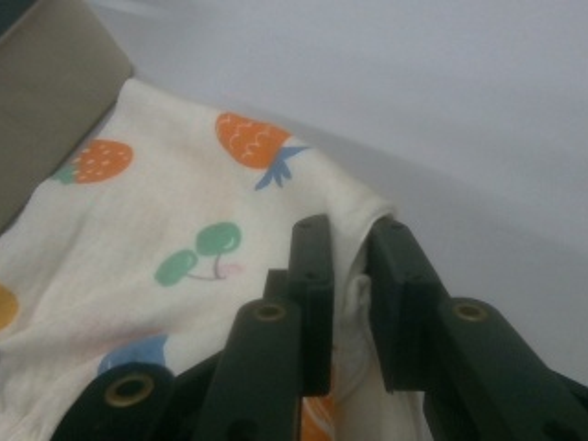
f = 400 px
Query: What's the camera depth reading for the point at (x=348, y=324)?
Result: about 8.5 centimetres
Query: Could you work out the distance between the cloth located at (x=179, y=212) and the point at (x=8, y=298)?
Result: about 6.0 centimetres
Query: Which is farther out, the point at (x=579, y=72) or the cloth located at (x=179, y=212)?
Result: the point at (x=579, y=72)
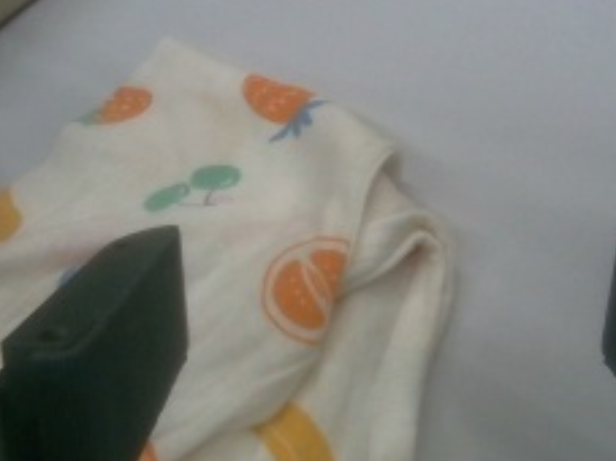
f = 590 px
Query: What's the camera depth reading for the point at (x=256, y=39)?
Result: about 24.9 centimetres
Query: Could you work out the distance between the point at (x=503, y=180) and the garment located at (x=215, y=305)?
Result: about 9.3 centimetres
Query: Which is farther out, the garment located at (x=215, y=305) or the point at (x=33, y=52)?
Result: the point at (x=33, y=52)
